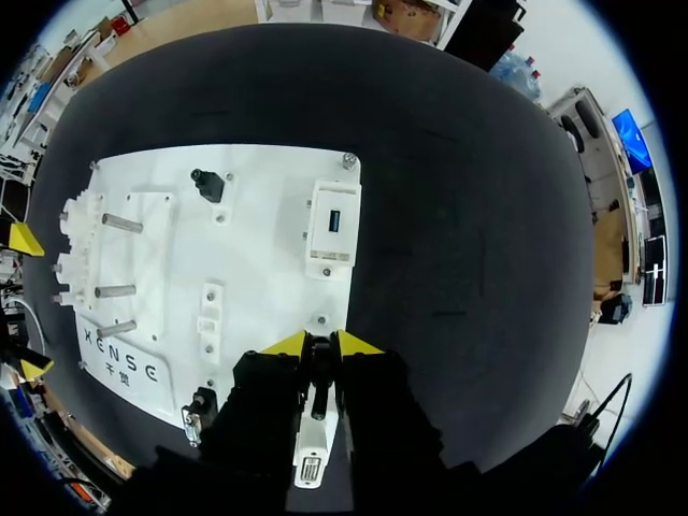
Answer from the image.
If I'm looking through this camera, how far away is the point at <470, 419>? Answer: In this image, the depth of the point at <470, 419> is roughly 152 mm.
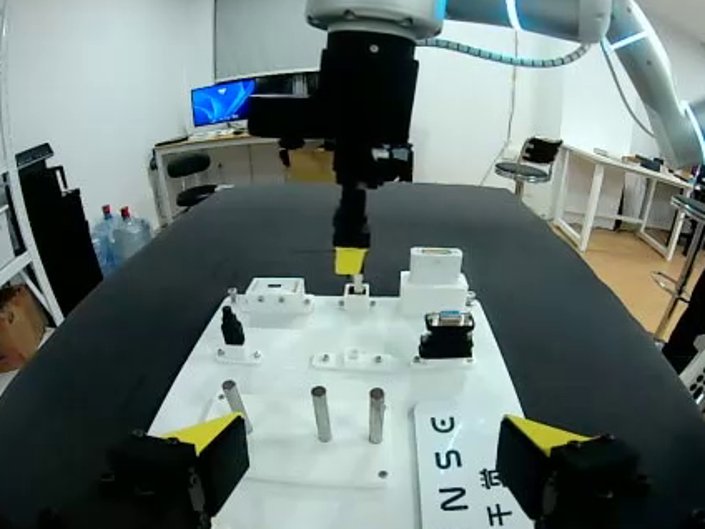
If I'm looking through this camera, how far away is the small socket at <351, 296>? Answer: In this image, the depth of the small socket at <351, 296> is roughly 315 mm.
